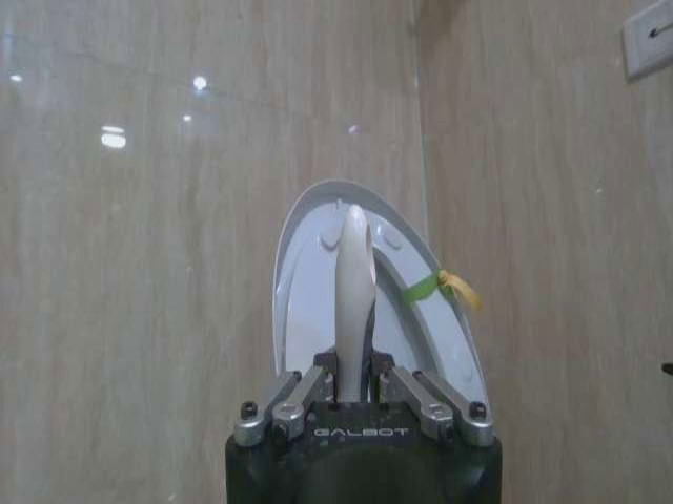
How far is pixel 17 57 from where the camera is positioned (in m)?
0.59

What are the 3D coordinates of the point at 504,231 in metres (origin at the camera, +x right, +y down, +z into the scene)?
(0.447, -0.047, 0.908)

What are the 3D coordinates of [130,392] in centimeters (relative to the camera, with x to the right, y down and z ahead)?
(-36.8, 18.4, 60.1)

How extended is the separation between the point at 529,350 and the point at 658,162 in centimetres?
39.3

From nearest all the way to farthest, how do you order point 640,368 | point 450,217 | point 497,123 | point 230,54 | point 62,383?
point 62,383 < point 640,368 < point 230,54 < point 497,123 < point 450,217

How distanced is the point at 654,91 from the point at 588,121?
0.364ft

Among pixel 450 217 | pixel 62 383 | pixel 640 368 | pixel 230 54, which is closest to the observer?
pixel 62 383

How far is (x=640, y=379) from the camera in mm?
654

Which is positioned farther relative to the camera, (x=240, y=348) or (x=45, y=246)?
(x=240, y=348)

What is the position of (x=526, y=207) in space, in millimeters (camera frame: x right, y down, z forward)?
(479, -90, 857)

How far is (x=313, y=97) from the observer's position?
0.93 m

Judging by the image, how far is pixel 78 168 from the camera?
62.0 cm

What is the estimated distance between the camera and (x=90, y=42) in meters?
0.66

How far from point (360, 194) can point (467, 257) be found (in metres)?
0.49

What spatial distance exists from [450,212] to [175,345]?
2.675ft

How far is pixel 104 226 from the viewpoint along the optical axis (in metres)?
0.63

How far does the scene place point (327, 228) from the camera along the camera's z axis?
1.866 ft

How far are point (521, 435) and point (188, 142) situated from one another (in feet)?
3.13

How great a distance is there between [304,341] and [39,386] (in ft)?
1.44

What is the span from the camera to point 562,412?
771 mm

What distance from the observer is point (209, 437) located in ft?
2.16

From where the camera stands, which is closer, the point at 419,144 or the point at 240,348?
the point at 240,348
